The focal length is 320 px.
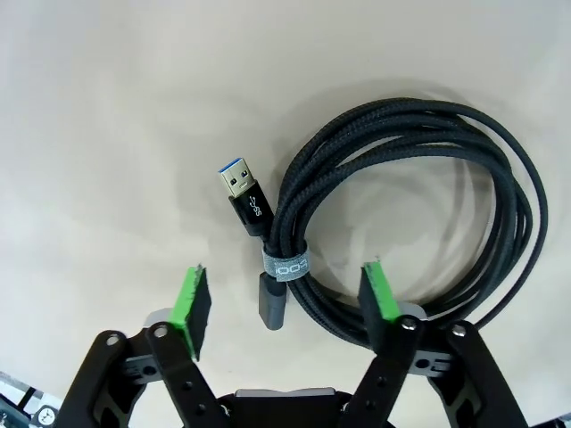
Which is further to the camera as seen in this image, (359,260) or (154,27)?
(359,260)

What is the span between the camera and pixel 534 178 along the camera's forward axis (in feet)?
0.41

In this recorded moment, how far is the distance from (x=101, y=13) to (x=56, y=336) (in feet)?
0.83

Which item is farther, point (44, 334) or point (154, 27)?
point (44, 334)

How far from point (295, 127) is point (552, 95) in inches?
5.34

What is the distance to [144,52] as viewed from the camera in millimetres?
123

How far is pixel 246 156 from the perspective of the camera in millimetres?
142

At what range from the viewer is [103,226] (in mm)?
164

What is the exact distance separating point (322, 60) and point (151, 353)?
128 millimetres

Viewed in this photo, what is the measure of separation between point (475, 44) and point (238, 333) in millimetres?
203

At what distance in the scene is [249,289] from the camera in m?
0.17

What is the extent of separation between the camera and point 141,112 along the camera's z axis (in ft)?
0.44

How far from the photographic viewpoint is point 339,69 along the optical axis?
12.3 cm

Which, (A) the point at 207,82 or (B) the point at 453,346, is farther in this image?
(A) the point at 207,82

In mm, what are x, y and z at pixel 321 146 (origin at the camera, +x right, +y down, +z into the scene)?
(15, -29, 125)

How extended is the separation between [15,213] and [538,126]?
31.8 cm

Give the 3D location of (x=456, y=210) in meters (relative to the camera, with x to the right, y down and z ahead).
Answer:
(0.086, -0.004, 0.147)

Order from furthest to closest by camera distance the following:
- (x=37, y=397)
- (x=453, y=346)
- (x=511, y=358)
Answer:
(x=37, y=397) > (x=511, y=358) > (x=453, y=346)

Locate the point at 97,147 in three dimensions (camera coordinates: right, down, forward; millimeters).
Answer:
(-96, -37, 144)

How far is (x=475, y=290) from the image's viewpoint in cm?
15.6

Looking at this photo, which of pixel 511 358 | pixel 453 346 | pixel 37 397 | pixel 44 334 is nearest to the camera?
pixel 453 346

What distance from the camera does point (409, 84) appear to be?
0.12 meters

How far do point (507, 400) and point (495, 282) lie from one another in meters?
0.10
